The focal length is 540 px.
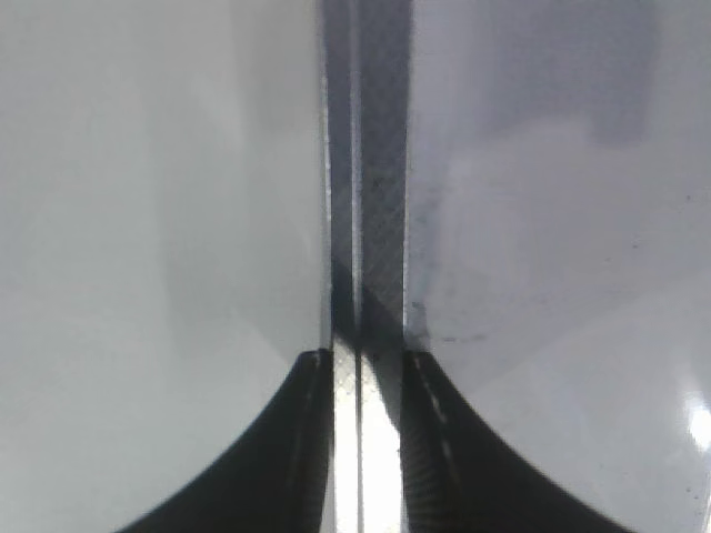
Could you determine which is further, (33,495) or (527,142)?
(33,495)

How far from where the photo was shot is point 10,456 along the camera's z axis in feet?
0.42

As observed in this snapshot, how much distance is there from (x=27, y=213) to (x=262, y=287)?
0.05 m

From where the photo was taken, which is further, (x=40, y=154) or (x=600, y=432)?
(x=600, y=432)

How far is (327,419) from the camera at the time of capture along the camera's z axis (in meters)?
0.10

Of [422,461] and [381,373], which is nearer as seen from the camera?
[422,461]

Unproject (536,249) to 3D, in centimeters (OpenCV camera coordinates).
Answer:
(3.8, 0.0, 11.6)

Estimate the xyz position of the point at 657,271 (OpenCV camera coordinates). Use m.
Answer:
(0.065, 0.005, 0.120)

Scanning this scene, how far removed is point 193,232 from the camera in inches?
4.47

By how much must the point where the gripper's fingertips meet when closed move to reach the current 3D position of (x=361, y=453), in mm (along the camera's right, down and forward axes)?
(-1, 16, 8)

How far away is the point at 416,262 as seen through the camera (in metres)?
0.12

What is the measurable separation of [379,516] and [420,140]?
9.3 cm

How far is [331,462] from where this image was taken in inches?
5.08

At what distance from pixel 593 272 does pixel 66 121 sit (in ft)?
0.37

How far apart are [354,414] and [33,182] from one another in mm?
83

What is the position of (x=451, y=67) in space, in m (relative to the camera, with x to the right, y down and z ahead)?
(0.018, -0.034, 0.103)

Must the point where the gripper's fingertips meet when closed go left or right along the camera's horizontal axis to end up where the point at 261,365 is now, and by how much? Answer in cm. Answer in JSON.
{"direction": "left", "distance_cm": 2.4}

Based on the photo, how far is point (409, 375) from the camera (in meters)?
0.10

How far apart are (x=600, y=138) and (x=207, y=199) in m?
0.08

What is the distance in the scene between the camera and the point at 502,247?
0.12m

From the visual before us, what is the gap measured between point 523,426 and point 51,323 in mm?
109

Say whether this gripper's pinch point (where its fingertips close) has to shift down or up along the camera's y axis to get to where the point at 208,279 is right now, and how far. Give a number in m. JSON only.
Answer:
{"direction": "up", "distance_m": 0.025}

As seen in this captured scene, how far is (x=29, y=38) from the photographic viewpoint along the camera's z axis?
3.97 inches

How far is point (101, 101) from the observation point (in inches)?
4.14

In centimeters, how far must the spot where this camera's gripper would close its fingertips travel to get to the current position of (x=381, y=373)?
0.5
